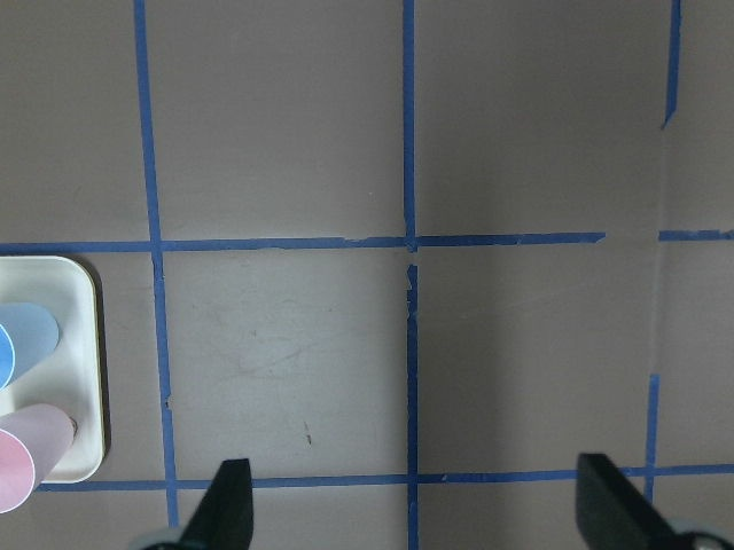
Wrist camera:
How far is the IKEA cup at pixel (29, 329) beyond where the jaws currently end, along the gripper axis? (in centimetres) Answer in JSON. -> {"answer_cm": 29}
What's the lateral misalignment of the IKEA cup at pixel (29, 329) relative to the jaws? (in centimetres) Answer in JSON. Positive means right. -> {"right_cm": -31}
